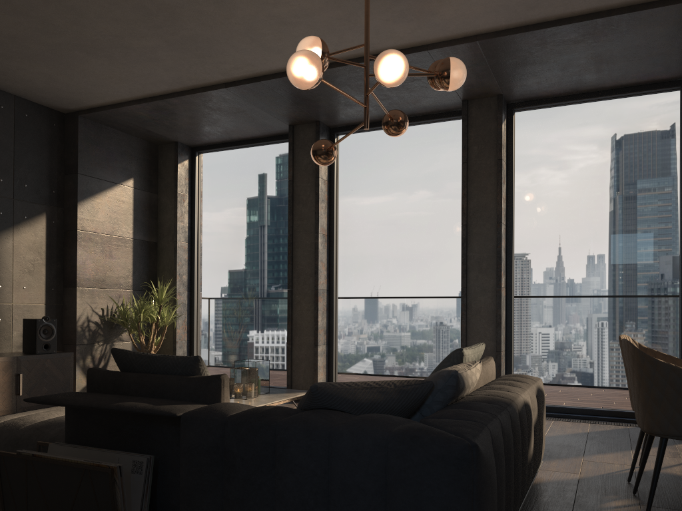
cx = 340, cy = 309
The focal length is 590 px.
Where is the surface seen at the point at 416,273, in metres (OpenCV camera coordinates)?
(0.79, -0.37, 6.13)

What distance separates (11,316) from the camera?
5.70 m

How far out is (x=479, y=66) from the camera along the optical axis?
488 centimetres

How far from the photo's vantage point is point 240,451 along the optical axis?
6.79 ft

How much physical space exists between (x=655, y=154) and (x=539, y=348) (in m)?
2.01

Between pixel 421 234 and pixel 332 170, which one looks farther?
pixel 332 170

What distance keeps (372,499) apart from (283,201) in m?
5.34

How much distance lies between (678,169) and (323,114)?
3361 millimetres

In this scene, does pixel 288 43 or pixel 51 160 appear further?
pixel 51 160

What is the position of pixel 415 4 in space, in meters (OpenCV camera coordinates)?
(0.51, -2.07, 4.00)

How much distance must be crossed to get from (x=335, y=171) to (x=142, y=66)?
227cm

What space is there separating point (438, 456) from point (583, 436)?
3278 millimetres

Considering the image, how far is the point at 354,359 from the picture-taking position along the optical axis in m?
6.42

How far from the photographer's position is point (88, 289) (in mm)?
6288

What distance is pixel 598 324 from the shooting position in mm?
5399

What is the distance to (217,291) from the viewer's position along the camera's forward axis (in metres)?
7.19

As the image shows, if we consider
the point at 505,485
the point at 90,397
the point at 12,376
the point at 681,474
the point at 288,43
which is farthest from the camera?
the point at 12,376

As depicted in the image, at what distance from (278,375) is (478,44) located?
4045 millimetres

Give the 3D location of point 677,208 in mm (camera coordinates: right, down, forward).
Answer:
(2938, -882, 5143)

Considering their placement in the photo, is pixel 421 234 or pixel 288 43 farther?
pixel 421 234

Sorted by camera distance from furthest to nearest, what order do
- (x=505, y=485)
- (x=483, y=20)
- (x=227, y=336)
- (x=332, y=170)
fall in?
1. (x=227, y=336)
2. (x=332, y=170)
3. (x=483, y=20)
4. (x=505, y=485)

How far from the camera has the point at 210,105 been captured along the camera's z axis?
19.2 ft

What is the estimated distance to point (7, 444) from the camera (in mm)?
2992
